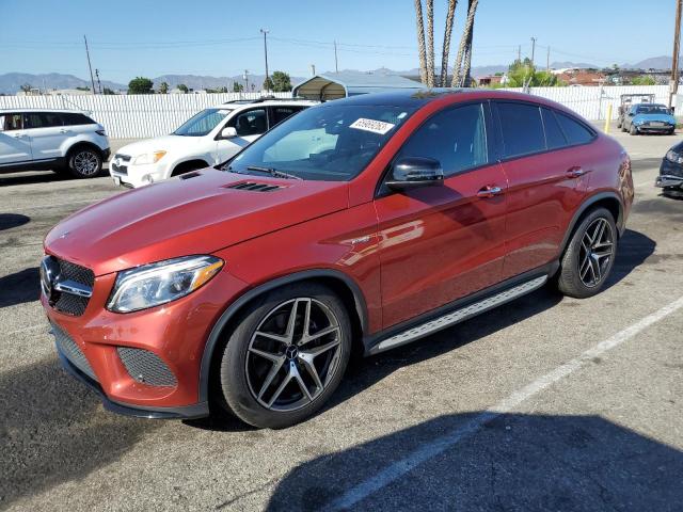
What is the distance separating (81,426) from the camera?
302 centimetres

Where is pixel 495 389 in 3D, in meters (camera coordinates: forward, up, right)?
(3.29, -0.80, 0.93)

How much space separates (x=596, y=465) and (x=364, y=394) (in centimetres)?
128

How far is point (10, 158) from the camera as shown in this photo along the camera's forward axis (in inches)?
494

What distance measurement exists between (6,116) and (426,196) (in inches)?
497

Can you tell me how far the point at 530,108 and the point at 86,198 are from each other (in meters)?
8.76

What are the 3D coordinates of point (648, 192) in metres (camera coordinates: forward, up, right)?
(10.03, 1.16, 5.61)

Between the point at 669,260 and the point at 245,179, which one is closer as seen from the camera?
the point at 245,179

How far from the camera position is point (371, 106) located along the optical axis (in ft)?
12.6

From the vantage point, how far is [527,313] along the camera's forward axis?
4.50 metres

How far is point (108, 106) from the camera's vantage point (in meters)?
26.3

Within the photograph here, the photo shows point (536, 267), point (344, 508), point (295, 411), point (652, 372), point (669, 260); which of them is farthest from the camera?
point (669, 260)

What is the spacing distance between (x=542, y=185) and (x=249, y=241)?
240cm

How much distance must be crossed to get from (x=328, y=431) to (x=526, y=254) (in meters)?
2.05

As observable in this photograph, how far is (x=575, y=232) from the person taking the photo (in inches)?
176

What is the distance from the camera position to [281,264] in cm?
269

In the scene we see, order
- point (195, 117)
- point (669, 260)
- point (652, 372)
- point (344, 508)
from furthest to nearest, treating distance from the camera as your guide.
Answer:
1. point (195, 117)
2. point (669, 260)
3. point (652, 372)
4. point (344, 508)

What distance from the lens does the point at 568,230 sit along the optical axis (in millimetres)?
4359

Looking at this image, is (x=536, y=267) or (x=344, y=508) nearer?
(x=344, y=508)

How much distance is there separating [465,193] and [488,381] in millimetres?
1186

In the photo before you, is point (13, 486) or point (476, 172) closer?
point (13, 486)

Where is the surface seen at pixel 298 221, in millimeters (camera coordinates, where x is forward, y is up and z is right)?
(2826, 179, -223)

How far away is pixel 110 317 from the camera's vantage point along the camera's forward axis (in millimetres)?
2520
